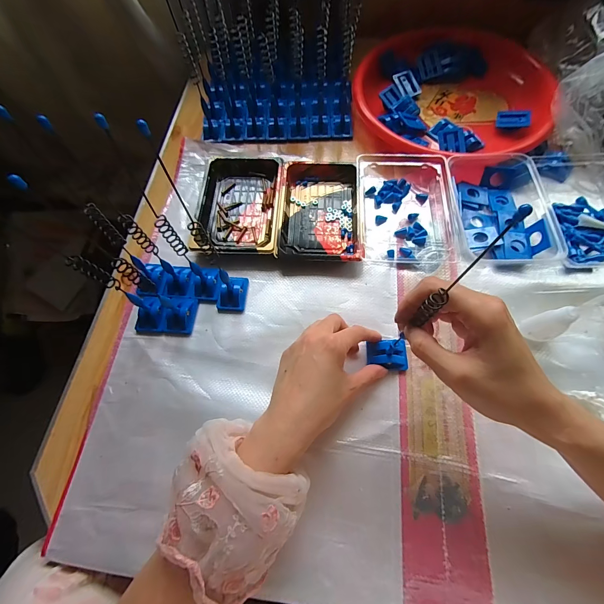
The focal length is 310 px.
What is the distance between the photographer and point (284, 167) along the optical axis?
1.465ft

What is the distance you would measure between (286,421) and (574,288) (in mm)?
375

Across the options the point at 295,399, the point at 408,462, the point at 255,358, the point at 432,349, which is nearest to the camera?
the point at 432,349

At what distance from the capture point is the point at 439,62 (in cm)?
52.7

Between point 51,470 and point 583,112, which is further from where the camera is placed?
point 583,112

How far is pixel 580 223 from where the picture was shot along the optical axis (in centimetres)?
40.1

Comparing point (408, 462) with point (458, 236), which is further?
point (458, 236)

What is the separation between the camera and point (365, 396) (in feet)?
1.10

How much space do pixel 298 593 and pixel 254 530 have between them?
10.3 cm

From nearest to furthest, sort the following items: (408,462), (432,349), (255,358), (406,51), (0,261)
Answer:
(432,349) → (408,462) → (255,358) → (406,51) → (0,261)

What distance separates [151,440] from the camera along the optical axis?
31.9 centimetres

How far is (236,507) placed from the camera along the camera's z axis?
22.5cm

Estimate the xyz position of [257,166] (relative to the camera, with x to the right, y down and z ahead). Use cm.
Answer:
(-6.5, -20.1, 46.1)

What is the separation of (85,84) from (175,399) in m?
0.77

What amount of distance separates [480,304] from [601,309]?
272 millimetres

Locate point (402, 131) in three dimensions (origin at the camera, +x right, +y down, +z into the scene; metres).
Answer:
(0.156, -0.266, 0.485)

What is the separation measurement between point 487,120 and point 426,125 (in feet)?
0.31

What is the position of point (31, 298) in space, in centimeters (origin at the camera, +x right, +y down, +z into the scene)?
(-78.2, -1.1, 90.0)

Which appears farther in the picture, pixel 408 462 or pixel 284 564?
pixel 408 462

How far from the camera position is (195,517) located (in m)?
0.23

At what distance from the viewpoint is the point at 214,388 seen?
0.34m

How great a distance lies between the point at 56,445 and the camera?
0.32 metres

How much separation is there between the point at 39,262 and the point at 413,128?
3.435 feet
